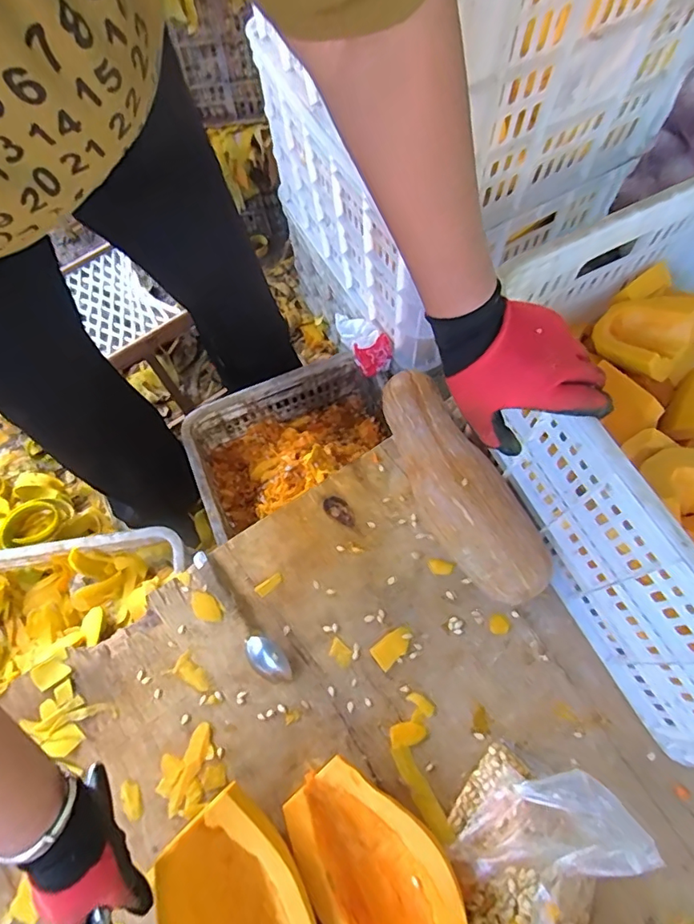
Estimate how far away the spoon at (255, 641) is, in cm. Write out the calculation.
Opposite edges: (194, 556), (284, 681)
Physical size across the view: about 20.0 cm
Size in the image = sqrt((284 - 194)^2 + (681 - 556)^2) = 154 px
Focal length: about 510 px
Distance = focal length * physical size / size in the image = 510 * 20.0 / 154 = 66.2 cm
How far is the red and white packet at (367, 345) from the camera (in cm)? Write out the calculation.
Opposite edges: (336, 314), (380, 374)
Physical size across the view: about 13.0 cm
Size in the image = sqrt((380 - 336)^2 + (374 - 314)^2) = 74 px
Distance = focal length * physical size / size in the image = 510 * 13.0 / 74 = 89.6 cm
